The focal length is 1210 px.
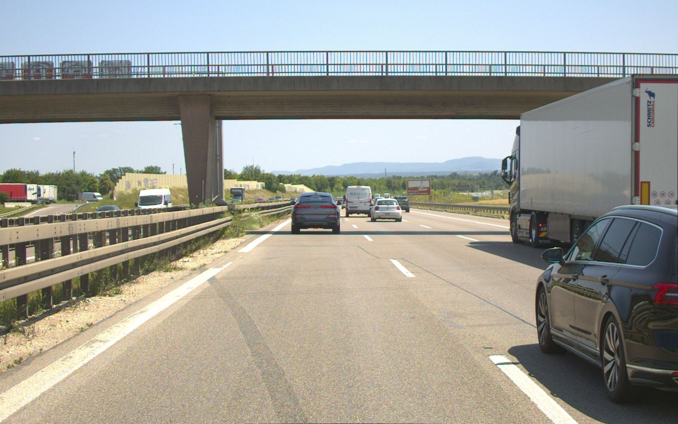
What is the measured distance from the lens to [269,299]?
18.5 meters

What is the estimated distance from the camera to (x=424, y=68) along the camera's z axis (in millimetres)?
48594

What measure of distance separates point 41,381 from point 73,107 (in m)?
40.7

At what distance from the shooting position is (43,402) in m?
9.16

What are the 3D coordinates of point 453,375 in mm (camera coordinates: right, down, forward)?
(1022, 1455, 10560)

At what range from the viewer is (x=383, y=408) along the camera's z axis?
892cm

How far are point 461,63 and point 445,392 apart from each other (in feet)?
131

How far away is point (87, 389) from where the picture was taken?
9.76 metres

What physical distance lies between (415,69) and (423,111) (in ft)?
13.7

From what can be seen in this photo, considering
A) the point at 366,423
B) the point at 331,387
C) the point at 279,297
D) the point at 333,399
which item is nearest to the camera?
the point at 366,423

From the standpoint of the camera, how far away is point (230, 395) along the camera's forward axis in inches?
378

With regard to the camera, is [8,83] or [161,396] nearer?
[161,396]

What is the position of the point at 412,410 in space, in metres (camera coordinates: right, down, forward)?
(0.56, 1.48, 8.94)

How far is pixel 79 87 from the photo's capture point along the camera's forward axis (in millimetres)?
48446

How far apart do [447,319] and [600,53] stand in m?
35.3

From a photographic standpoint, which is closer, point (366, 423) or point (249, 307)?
point (366, 423)

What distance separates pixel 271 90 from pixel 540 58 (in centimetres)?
1089

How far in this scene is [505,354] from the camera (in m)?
11.9

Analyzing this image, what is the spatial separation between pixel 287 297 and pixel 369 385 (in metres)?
8.76

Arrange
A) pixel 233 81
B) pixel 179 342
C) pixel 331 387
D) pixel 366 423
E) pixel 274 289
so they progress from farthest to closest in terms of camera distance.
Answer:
pixel 233 81
pixel 274 289
pixel 179 342
pixel 331 387
pixel 366 423

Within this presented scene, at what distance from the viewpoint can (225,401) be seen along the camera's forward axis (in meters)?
9.19

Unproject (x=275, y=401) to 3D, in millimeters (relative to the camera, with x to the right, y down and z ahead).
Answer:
(-466, 1455, 9173)
